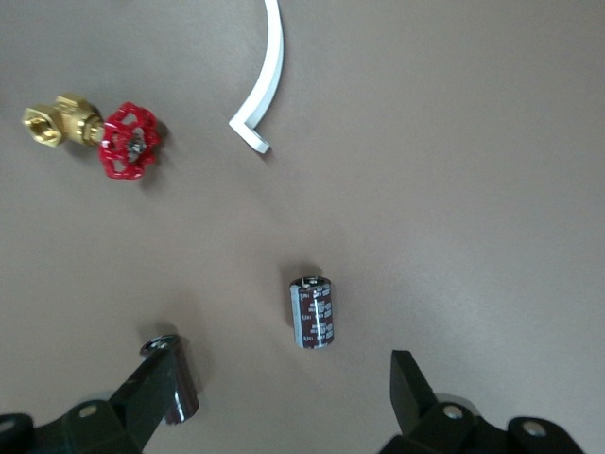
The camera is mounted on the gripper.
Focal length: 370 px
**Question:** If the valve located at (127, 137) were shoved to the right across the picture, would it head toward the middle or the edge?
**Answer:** The middle.

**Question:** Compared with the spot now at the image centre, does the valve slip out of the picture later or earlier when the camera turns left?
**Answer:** Later.

